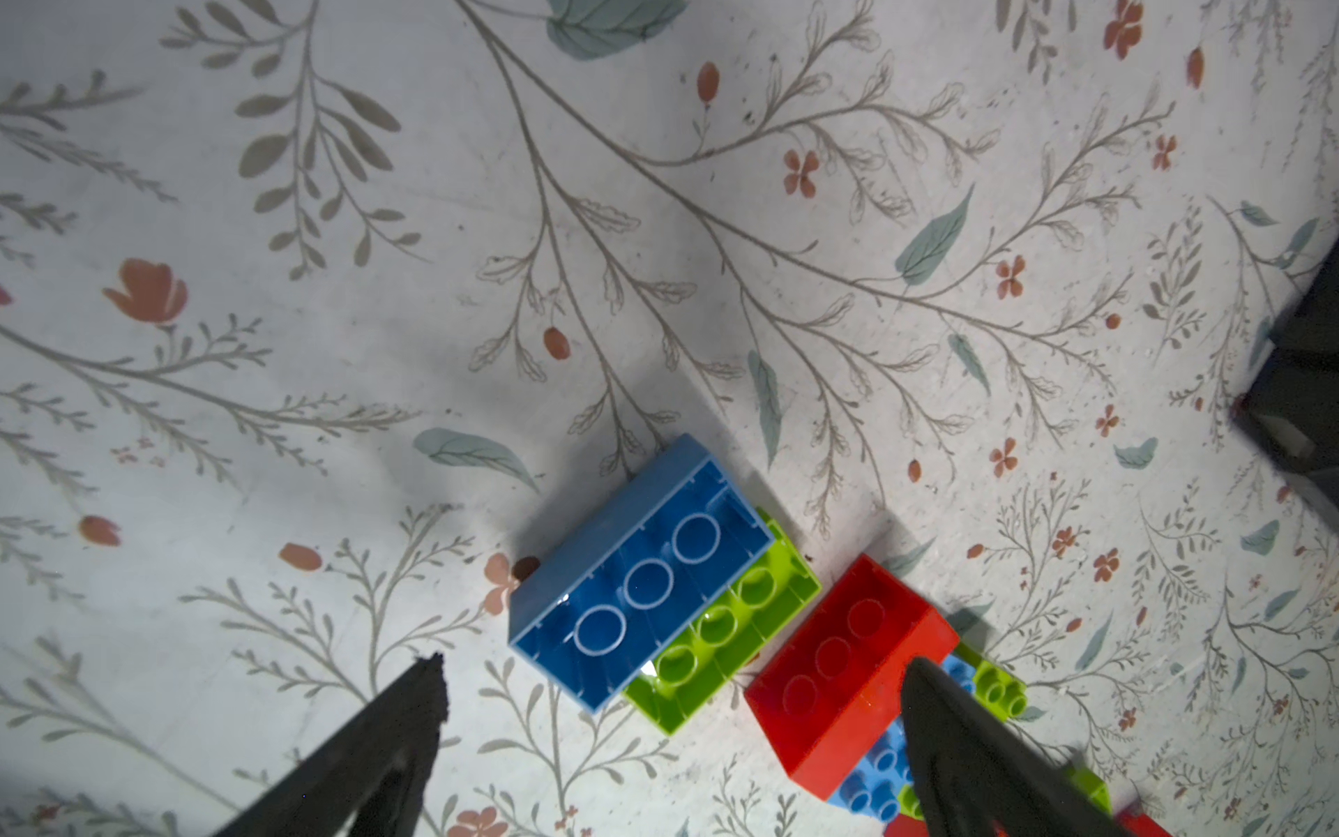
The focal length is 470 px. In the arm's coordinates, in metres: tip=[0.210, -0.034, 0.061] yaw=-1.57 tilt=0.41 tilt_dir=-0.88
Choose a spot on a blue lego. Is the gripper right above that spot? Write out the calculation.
Blue lego: pixel (671, 542)
Where the gripper would land: (638, 610)
Offset right in the image ≈ 0.009 m
Offset up in the image ≈ 0.016 m
Image right, in the arm's axes = (cos(yaw), sin(yaw)) = (cos(-1.57), sin(-1.57)) = (0.001, -1.000)
Image up, in the arm's axes = (-sin(yaw), cos(yaw)) = (1.000, 0.001)
Move = offset right × image right + offset up × image up = 0.009 × (0.001, -1.000) + 0.016 × (1.000, 0.001) = (0.016, -0.009) m
Target = tip + move = (0.210, -0.034) + (0.016, -0.009) = (0.226, -0.043) m
Distance to move = √(0.016² + (-0.009)²) = 0.018 m
Lined up (within 0.02 m)? 0.018 < 0.02, so yes
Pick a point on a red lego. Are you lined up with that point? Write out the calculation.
Red lego: pixel (825, 695)
Where the gripper would land: (638, 610)
Offset right in the image ≈ 0.059 m
Offset up in the image ≈ -0.039 m
Image right, in the arm's axes = (cos(yaw), sin(yaw)) = (cos(-1.57), sin(-1.57)) = (0.001, -1.000)
Image up, in the arm's axes = (-sin(yaw), cos(yaw)) = (1.000, 0.001)
Move = offset right × image right + offset up × image up = 0.059 × (0.001, -1.000) + (-0.039) × (1.000, 0.001) = (-0.039, -0.059) m
Target = tip + move = (0.210, -0.034) + (-0.039, -0.059) = (0.171, -0.093) m
Distance to move = √((-0.039)² + (-0.059)²) = 0.071 m
Lined up (within 0.02 m)? 0.071 ≥ 0.02, so no
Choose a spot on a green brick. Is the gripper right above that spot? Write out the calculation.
Green brick: pixel (764, 600)
Where the gripper would land: (638, 610)
Offset right in the image ≈ 0.042 m
Offset up in the image ≈ -0.011 m, after correcting for the viewing angle (in raw pixels, the point is above the landing spot)
Image right, in the arm's axes = (cos(yaw), sin(yaw)) = (cos(-1.57), sin(-1.57)) = (0.001, -1.000)
Image up, in the arm's axes = (-sin(yaw), cos(yaw)) = (1.000, 0.001)
Move = offset right × image right + offset up × image up = 0.042 × (0.001, -1.000) + (-0.011) × (1.000, 0.001) = (-0.011, -0.042) m
Target = tip + move = (0.210, -0.034) + (-0.011, -0.042) = (0.199, -0.076) m
Distance to move = √((-0.011)² + (-0.042)²) = 0.043 m
Lined up (within 0.02 m)? 0.043 ≥ 0.02, so no
